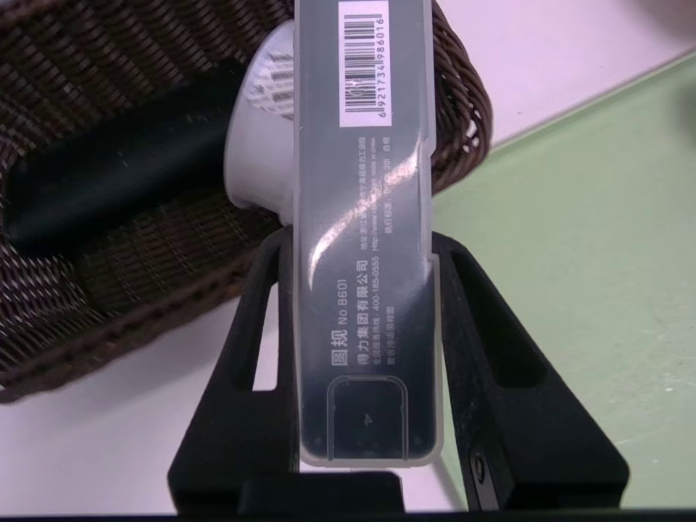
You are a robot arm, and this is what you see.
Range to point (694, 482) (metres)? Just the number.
0.276
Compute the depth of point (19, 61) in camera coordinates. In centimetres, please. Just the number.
26.0
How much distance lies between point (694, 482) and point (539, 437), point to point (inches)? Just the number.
11.3
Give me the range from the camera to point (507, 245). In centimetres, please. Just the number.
31.2
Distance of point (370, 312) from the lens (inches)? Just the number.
4.2
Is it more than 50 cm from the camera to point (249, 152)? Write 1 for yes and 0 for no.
0
